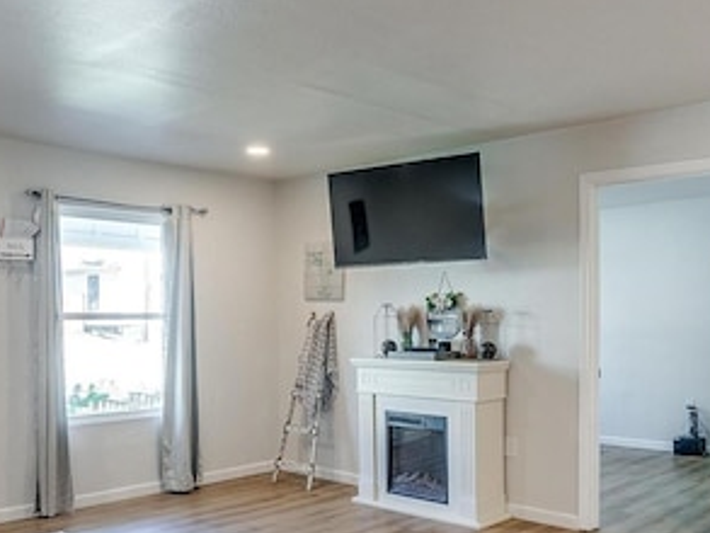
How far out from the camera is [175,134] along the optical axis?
4905mm

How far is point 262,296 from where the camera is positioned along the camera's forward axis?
6.40m

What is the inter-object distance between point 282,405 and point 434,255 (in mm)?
2214

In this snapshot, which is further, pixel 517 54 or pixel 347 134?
pixel 347 134

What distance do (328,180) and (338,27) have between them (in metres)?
2.76

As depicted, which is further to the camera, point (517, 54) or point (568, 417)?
point (568, 417)

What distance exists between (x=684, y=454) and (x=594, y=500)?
2765 mm

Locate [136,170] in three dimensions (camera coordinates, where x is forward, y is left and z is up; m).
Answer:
(5.67, 1.58, 0.68)

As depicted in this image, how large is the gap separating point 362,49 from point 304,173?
9.46ft

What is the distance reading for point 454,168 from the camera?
487 centimetres

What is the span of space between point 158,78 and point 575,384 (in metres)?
2.91

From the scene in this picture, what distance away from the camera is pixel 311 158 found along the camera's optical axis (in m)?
5.63

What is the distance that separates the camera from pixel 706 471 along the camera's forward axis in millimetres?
5984

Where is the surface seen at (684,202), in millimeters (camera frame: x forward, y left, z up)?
(7110, -3163, 600)

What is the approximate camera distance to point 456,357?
491 centimetres

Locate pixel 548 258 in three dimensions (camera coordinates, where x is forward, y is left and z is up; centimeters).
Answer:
(470, -123, 4)

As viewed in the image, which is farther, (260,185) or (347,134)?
(260,185)

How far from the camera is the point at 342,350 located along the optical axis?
5.98m

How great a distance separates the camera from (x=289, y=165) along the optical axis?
5908mm

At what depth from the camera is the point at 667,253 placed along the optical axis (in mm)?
7220

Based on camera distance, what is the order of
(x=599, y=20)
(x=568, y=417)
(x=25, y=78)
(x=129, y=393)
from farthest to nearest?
(x=129, y=393), (x=568, y=417), (x=25, y=78), (x=599, y=20)

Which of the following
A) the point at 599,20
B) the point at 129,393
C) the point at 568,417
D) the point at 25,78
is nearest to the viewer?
the point at 599,20

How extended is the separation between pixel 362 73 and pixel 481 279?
1892 millimetres
